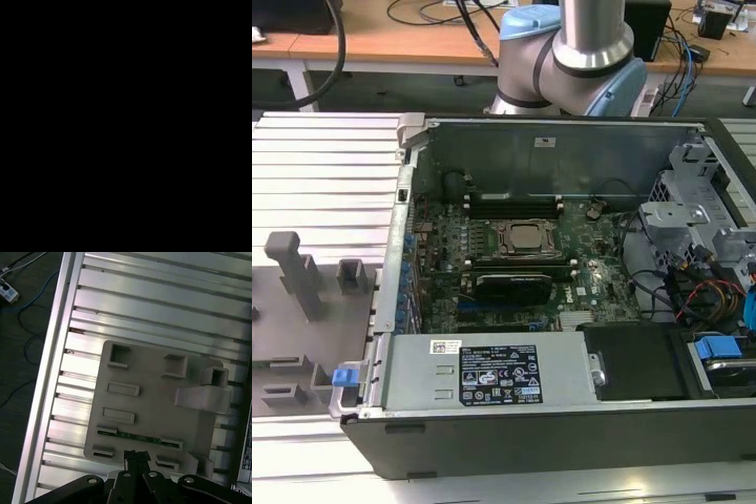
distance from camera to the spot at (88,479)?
111 millimetres.

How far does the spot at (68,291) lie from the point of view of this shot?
383 millimetres.

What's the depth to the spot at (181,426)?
363 millimetres.

